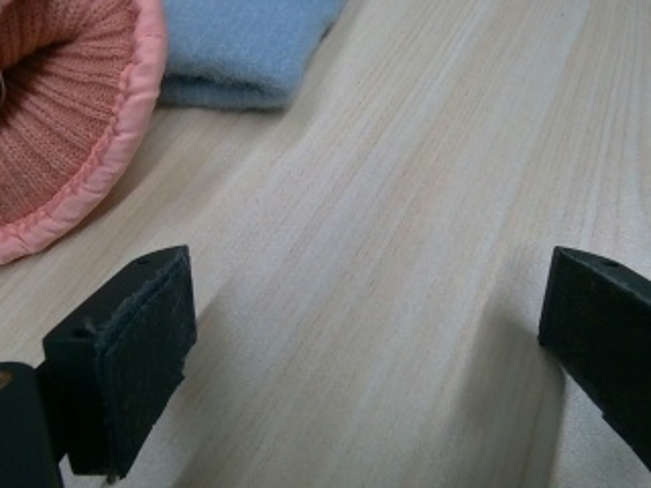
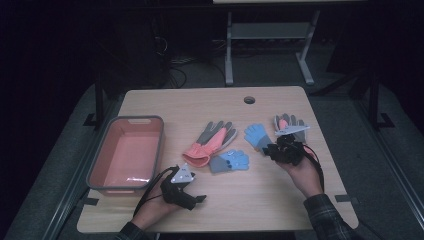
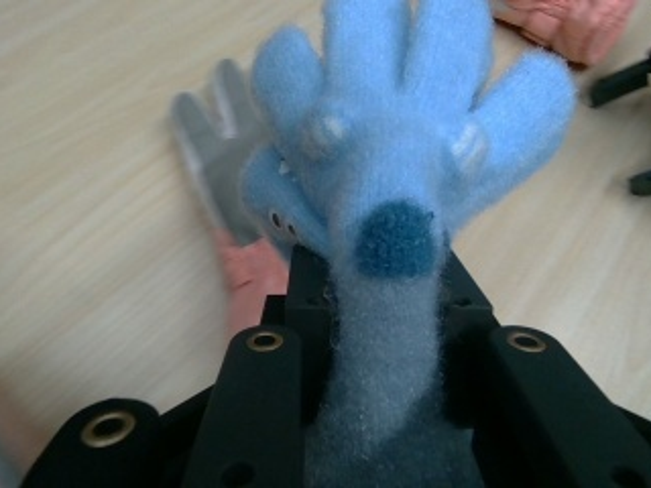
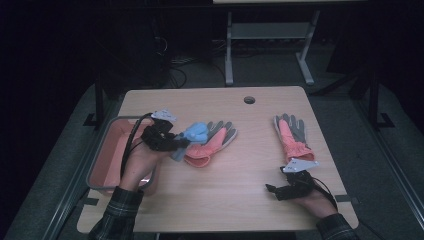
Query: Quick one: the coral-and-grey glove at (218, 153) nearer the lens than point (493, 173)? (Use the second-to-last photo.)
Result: Nope.
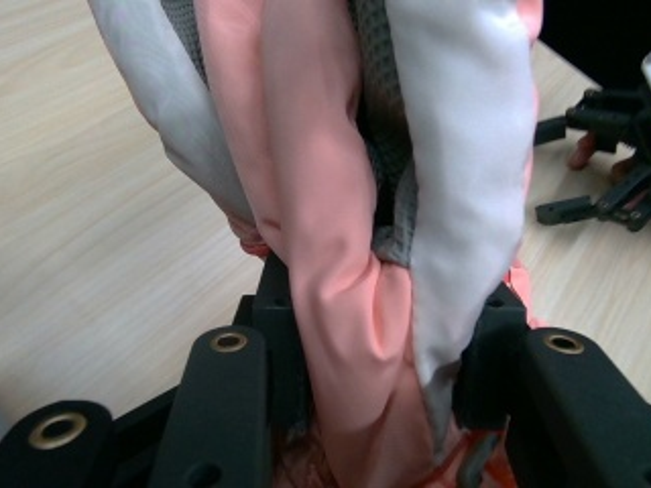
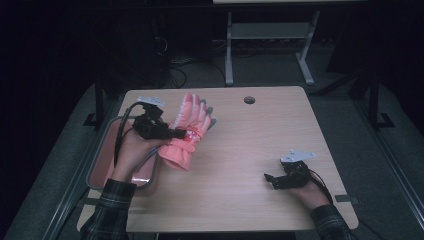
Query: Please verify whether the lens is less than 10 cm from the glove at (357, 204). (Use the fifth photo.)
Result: Yep.
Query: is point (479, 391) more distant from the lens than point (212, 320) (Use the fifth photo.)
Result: Nope.
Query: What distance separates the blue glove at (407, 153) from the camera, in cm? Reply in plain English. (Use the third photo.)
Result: Close to 8.5 cm.
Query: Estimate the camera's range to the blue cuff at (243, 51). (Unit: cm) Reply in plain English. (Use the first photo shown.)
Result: Approximately 12.1 cm.
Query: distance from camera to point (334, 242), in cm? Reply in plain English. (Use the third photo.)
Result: It's about 8.7 cm away.
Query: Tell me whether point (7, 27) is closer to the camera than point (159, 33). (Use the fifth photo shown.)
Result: Nope.
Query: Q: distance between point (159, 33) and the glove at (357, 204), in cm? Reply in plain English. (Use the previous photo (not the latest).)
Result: Close to 4.5 cm.
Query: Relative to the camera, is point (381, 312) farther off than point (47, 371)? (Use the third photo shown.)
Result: Nope.
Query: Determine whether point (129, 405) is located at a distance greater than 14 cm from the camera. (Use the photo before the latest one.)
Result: Yep.
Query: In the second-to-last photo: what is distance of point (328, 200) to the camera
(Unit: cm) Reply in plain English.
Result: Approximately 7.0 cm.
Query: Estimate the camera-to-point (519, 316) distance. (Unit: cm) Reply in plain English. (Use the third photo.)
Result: I'd estimate 26.1 cm.
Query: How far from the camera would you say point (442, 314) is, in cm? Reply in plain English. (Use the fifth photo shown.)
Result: 7.2 cm or so.
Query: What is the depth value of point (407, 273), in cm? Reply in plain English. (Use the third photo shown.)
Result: It's 8.0 cm away.
